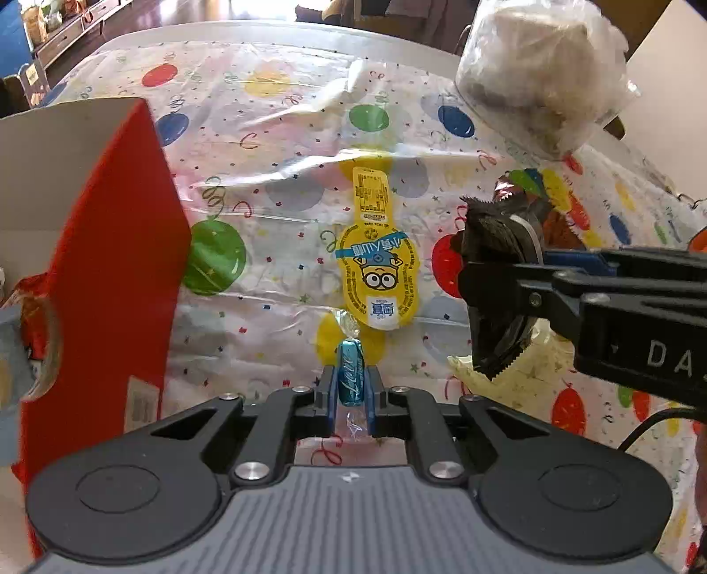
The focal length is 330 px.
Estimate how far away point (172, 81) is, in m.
0.248
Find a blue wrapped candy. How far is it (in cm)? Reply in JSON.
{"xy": [350, 375], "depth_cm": 12.7}
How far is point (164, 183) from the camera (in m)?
0.131
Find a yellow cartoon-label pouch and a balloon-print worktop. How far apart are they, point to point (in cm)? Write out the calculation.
Yellow cartoon-label pouch: pixel (378, 270), depth ≈ 19.8 cm
Balloon-print worktop: pixel (274, 186), depth ≈ 21.7 cm
Gap in the image plane ≈ 9.2 cm
Depth gap = 21.7 − 19.8 = 1.9 cm
Straight-line distance = √(gap in the image plane² + depth gap²) = √(9.2² + 1.9²) = 9.4 cm
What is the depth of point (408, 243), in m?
0.209
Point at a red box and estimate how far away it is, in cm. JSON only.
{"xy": [102, 265], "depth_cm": 8.9}
